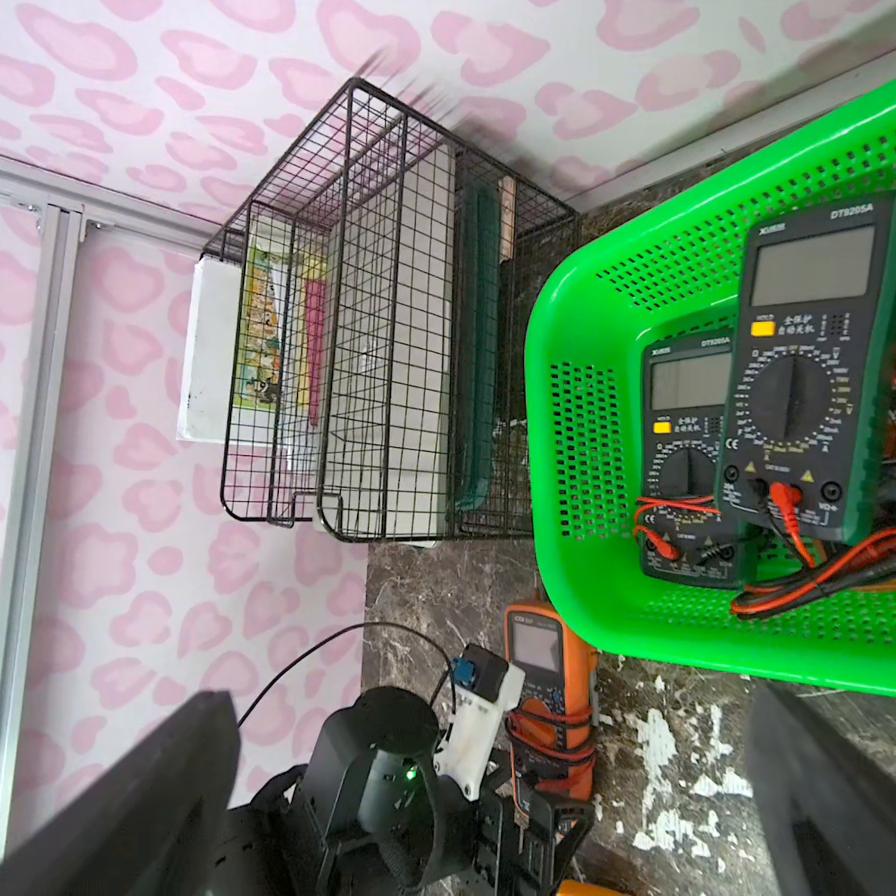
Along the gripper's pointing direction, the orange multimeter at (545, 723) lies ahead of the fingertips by 23.5cm.
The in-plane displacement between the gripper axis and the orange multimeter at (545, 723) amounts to 4.6cm right and 32.9cm down.
